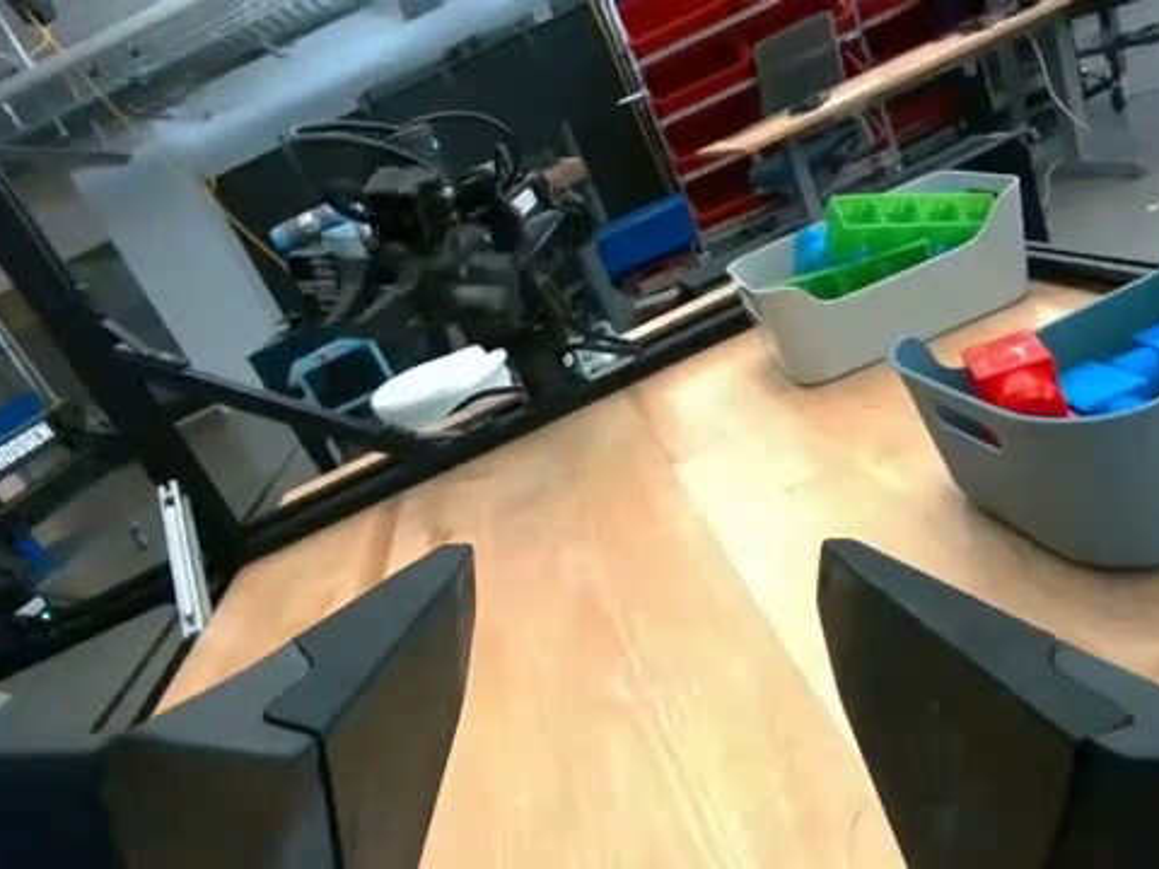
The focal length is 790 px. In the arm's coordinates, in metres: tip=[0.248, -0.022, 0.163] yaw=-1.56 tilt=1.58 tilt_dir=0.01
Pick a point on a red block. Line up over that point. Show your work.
Red block: at (1010, 363)
Where the gripper would land: below the picture
Gap right in the picture ≈ 0.148 m
Gap up in the picture ≈ 0.238 m
Picture right, in the arm's axes = (cos(yaw), sin(yaw)) = (cos(-1.56), sin(-1.56)) = (0.011, -1.000)
Picture up, in the arm's axes = (-sin(yaw), cos(yaw)) = (1.000, 0.011)
Move = gap right * picture right + gap up * picture up = 0.148 * (0.011, -1.000) + 0.238 * (1.000, 0.011) = (0.240, -0.145) m
Goal = tip + move = (0.248, -0.022) + (0.240, -0.145) = (0.488, -0.167) m
Distance to move = sqrt(0.240^2 + (-0.145)^2) = 0.280 m
Already lined up (within 0.02 m)? 0.280 >= 0.02, so no
